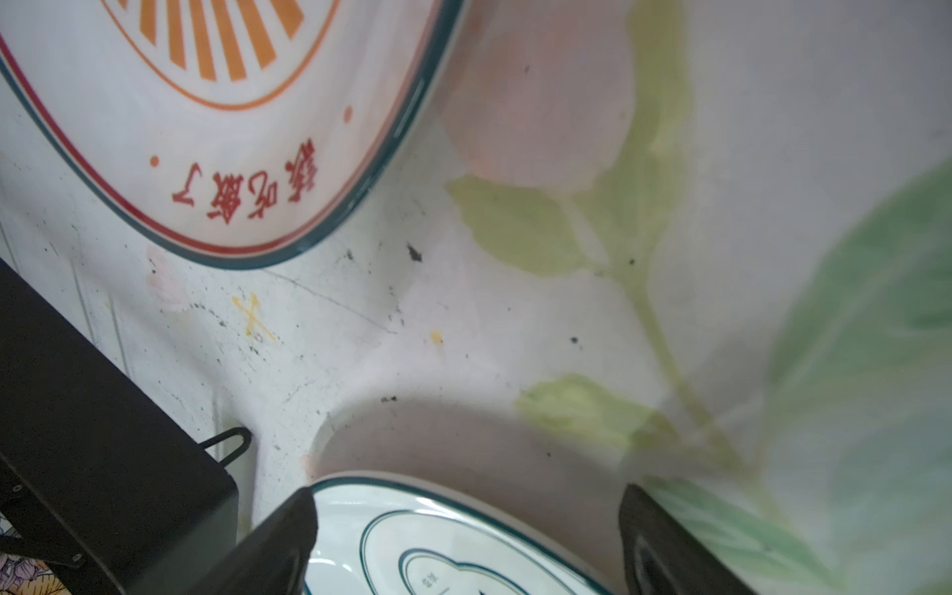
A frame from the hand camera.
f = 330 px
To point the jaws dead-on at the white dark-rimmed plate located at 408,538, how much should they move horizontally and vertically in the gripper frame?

left by 0.9 in, down by 2.2 in

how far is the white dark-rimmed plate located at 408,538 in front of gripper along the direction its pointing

1.0 in

